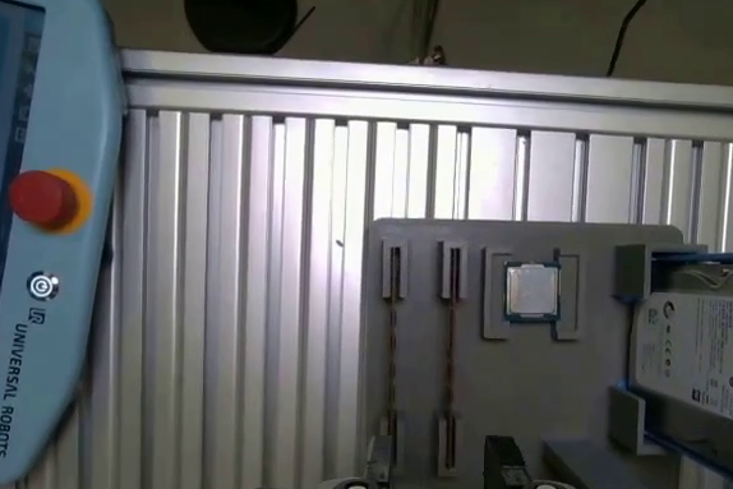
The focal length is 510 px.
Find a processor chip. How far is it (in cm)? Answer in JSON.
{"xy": [531, 282], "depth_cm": 31.5}
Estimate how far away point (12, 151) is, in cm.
28.4
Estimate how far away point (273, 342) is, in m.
0.327
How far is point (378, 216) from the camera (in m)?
0.327
